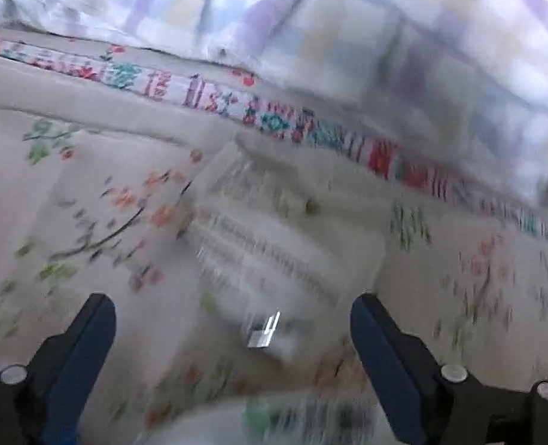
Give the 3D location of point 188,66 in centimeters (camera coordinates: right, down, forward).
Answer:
(-4.7, -8.9, 19.3)

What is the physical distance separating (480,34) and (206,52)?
0.14 metres

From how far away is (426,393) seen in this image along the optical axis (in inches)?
2.78

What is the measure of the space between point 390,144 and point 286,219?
0.09 m

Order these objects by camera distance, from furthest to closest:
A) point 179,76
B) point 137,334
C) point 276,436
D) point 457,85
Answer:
point 179,76 > point 457,85 > point 137,334 > point 276,436

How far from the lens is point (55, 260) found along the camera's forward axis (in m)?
0.13

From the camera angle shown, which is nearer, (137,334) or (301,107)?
(137,334)

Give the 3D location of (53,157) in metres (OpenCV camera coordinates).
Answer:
(-0.106, -0.031, 0.154)

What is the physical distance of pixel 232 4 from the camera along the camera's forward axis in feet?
0.49

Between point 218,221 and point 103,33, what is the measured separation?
0.14m

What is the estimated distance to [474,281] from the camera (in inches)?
7.64

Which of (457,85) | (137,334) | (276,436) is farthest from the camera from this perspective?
(457,85)

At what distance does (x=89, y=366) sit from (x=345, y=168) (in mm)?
163

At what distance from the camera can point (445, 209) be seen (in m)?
0.22

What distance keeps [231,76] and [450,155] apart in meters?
0.14

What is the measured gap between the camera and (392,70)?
159 millimetres

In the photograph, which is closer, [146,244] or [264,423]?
[264,423]

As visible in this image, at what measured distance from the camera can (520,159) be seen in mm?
181

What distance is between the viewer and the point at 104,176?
0.520 feet

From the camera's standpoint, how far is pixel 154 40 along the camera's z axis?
17.0 cm

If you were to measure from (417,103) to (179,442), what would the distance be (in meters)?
0.18

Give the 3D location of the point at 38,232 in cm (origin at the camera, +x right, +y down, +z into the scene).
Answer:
(-10.1, 0.6, 13.6)

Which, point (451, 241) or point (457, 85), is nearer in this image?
point (457, 85)
